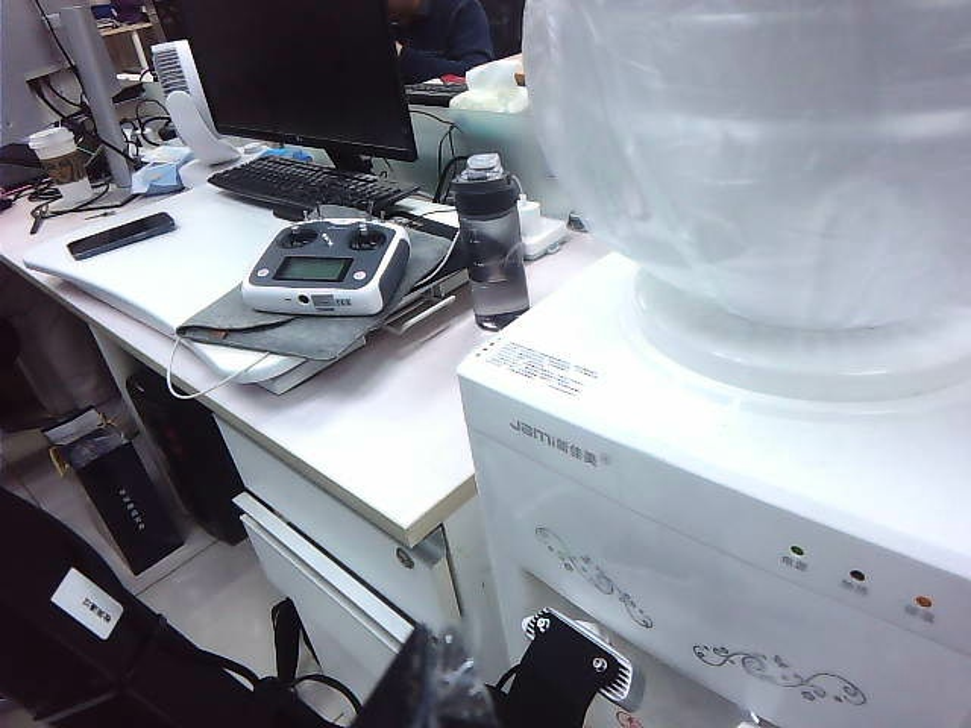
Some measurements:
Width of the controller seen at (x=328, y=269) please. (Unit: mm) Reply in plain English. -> In reality, the controller seen at (x=328, y=269) is 173 mm wide.
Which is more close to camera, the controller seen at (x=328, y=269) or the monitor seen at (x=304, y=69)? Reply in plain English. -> For the controller seen at (x=328, y=269) versus the monitor seen at (x=304, y=69), closer to the camera is the controller.
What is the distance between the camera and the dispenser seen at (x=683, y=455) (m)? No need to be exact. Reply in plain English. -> The dispenser seen at (x=683, y=455) is at a depth of 0.32 m.
